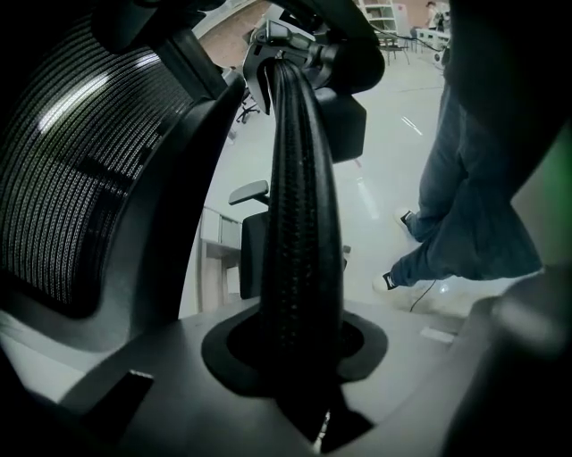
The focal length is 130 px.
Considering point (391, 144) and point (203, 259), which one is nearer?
point (203, 259)

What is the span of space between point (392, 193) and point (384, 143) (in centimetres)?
57.7

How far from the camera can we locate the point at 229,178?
201.4cm

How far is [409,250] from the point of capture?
0.751 m

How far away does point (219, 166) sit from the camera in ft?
7.803

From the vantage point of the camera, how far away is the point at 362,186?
1.033 metres

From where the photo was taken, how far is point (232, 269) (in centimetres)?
102.5

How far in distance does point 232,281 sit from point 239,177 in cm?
151.7

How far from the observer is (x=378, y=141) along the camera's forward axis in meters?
1.064

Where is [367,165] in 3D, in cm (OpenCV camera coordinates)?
(71.9, -55.6, 105.9)

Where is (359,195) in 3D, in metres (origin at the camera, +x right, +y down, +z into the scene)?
(0.589, -0.256, 1.025)

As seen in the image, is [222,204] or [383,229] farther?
[222,204]

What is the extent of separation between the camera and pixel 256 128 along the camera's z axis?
2264 mm

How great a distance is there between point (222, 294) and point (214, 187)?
1.885 m

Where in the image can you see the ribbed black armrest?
(302,223)

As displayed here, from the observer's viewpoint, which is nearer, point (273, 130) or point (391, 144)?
point (391, 144)

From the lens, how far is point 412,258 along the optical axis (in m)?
0.556

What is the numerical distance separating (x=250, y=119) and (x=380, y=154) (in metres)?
2.953
